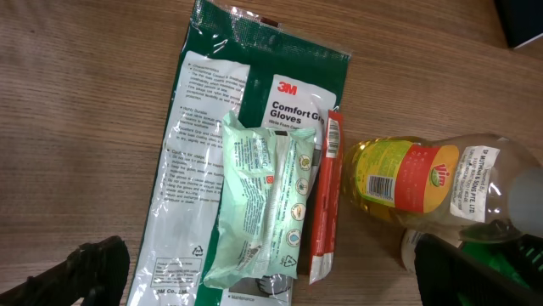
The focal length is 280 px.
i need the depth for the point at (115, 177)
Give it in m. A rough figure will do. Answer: Estimated at 0.21 m.
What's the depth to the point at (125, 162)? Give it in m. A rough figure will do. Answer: 0.21 m or so.
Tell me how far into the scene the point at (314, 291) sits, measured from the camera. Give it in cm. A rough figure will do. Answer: Looks like 25 cm.
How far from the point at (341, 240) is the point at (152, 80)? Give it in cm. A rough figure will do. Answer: Straight line: 21 cm.
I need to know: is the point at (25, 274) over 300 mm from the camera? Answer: no
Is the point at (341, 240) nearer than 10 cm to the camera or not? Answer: no
